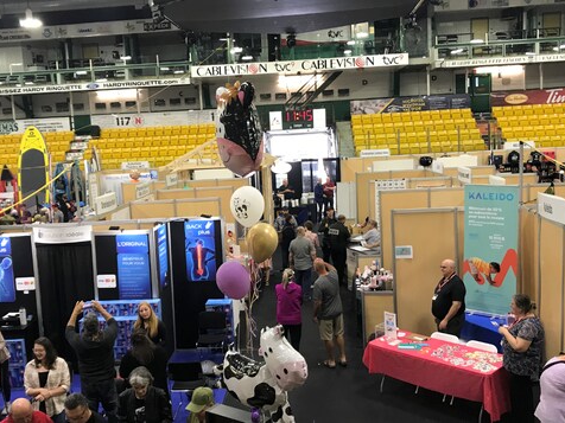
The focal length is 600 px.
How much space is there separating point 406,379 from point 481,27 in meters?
21.3

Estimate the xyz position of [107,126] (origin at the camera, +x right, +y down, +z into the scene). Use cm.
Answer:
(-673, -329, 2264)

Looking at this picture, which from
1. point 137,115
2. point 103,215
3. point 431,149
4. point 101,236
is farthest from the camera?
point 137,115

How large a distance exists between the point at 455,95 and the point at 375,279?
15800 millimetres

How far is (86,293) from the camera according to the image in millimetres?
6691

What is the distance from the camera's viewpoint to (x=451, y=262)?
6308 millimetres

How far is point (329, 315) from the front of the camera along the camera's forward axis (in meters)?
6.64

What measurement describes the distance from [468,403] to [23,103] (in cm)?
2287

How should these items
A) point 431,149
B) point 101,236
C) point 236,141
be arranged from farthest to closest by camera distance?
point 431,149 > point 101,236 > point 236,141

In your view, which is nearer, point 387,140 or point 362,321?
point 362,321

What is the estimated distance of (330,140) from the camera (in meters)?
21.4

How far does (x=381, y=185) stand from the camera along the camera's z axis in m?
9.43

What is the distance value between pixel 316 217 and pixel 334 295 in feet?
33.1

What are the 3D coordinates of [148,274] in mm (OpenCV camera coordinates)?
(-1496, 705, 6614)

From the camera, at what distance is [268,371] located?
14.1ft

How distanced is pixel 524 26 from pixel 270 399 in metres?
22.8

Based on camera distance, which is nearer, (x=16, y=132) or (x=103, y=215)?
(x=103, y=215)

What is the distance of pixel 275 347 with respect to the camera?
13.8 feet

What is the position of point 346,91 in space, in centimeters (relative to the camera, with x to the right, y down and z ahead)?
(249, -472, 2355)

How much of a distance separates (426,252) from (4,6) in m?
21.9

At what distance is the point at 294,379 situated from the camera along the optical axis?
418 cm

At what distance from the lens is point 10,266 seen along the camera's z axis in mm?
6711
